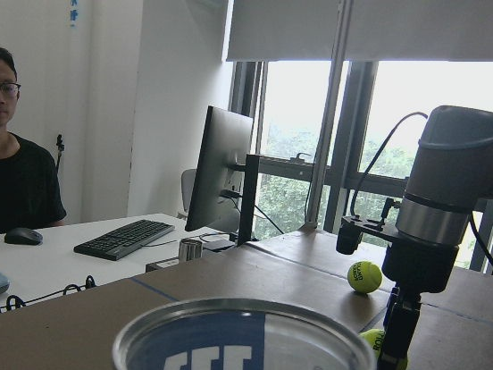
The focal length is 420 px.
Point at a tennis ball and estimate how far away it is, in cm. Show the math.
Pixel: (364, 274)
Edges: (352, 264), (376, 288)
Apparent size = sqrt((376 - 352)^2 + (288 - 264)^2) = 34 px
Physical size ≈ 6.5 cm
Depth = focal length * physical size / apparent size = 420 * 6.5 / 34 = 80.3 cm
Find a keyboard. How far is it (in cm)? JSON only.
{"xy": [127, 239], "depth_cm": 135.0}
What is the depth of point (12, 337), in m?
0.548
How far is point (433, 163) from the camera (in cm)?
43.1
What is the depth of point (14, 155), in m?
1.380
